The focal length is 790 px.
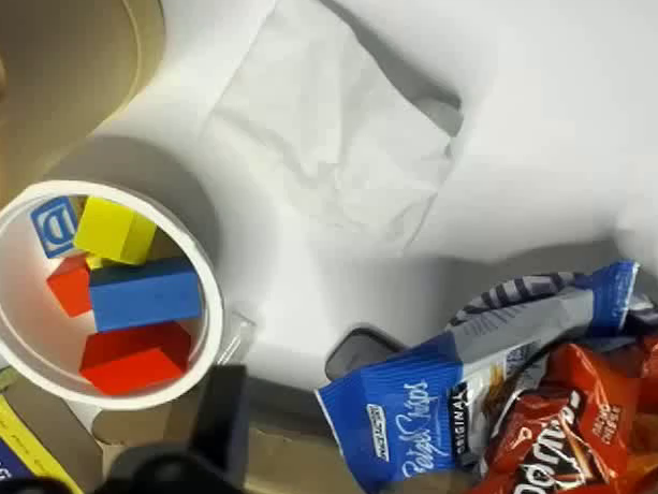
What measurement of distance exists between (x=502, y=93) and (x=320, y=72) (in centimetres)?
9.8

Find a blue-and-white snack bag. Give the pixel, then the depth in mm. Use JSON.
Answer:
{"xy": [403, 419], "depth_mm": 423}

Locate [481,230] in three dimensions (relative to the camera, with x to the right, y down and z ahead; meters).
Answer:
(0.090, -0.009, 0.472)

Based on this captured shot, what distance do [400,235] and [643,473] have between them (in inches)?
7.53

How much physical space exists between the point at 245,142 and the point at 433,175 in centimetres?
10.8

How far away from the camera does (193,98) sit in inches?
17.78

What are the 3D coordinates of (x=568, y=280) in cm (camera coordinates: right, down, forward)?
(13.1, 1.9, 43.5)

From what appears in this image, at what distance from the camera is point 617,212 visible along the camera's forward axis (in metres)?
0.457

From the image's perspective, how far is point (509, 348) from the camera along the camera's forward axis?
1.335 feet

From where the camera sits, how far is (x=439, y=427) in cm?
43.6

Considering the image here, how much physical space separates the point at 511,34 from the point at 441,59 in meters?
0.037

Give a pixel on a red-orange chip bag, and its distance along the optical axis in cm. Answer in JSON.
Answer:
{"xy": [569, 440], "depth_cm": 41.3}

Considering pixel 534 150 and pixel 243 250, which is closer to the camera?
pixel 534 150

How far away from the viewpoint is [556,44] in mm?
418

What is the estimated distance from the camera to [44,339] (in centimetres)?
48.5

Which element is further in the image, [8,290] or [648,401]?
[8,290]

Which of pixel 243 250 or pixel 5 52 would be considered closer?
pixel 5 52

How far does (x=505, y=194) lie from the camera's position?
1.508 feet

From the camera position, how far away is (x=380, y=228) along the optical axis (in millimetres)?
465
